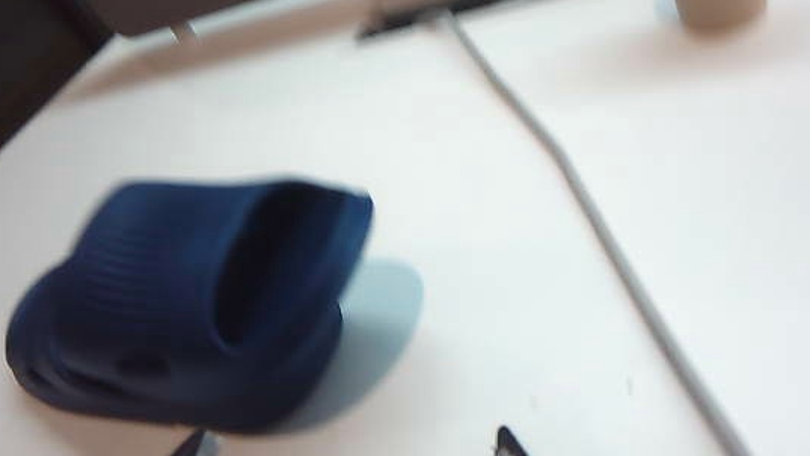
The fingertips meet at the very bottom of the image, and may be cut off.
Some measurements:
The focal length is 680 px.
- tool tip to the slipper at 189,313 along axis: 16cm.
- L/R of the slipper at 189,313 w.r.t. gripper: Left.
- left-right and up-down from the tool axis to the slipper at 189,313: Left by 10cm; down by 13cm.
